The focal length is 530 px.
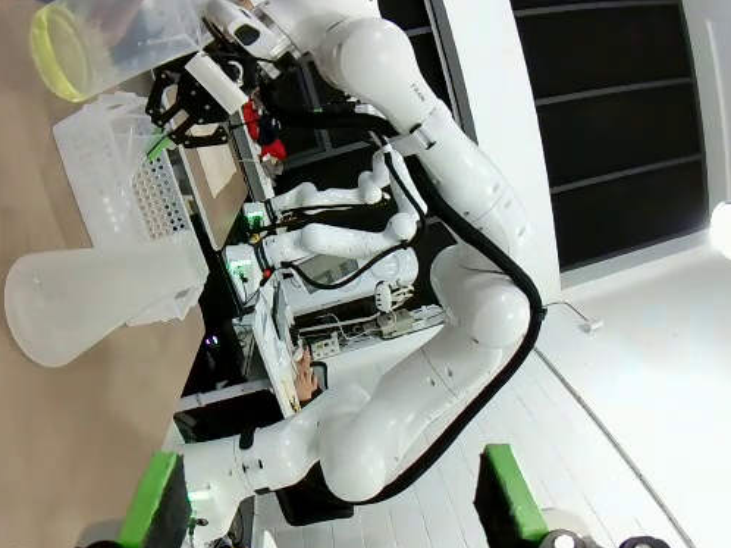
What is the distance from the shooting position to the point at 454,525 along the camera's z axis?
2.93m

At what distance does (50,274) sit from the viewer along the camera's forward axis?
401 mm

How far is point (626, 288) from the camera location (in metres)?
4.87

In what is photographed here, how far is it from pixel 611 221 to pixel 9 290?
5.55m

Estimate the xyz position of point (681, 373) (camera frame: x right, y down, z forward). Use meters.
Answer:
(2.458, 0.722, 3.556)

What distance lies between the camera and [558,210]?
4957 mm

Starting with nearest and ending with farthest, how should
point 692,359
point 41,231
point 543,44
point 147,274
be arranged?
1. point 147,274
2. point 41,231
3. point 692,359
4. point 543,44

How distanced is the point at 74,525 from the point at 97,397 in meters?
0.15

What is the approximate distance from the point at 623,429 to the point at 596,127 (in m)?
2.92

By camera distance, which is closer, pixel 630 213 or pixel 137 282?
pixel 137 282

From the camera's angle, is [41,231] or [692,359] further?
[692,359]

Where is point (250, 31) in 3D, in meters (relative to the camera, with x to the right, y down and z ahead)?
(-0.124, -0.271, 0.539)

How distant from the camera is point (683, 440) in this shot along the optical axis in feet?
9.76

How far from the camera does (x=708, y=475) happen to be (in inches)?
104.02

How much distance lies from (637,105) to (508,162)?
1.64 metres

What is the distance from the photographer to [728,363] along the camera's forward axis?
3473 millimetres

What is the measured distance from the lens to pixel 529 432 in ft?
11.43

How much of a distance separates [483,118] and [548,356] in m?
2.09

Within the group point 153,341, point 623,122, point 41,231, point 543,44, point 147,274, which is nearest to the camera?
point 147,274

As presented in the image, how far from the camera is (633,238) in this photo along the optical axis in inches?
205.92

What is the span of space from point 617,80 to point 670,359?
2.69 m

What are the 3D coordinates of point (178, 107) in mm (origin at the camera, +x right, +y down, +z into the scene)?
(-229, -210, 611)

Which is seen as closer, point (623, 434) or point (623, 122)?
point (623, 434)
